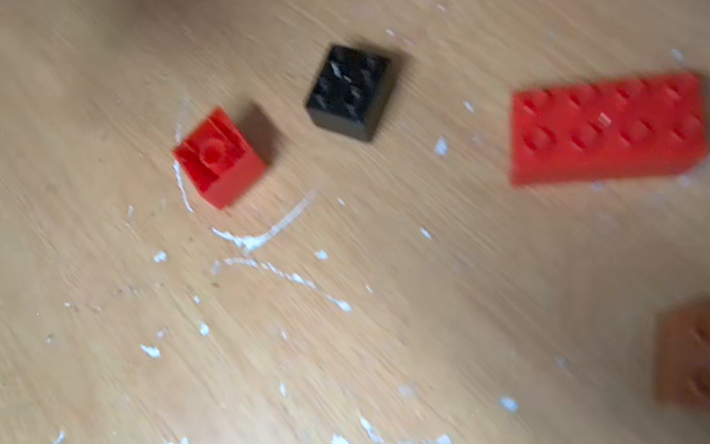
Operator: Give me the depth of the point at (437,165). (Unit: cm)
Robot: 23.9 cm.
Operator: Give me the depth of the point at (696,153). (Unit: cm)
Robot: 20.3 cm.
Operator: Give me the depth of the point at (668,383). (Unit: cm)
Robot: 19.6 cm.
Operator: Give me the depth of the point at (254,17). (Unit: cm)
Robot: 28.6 cm.
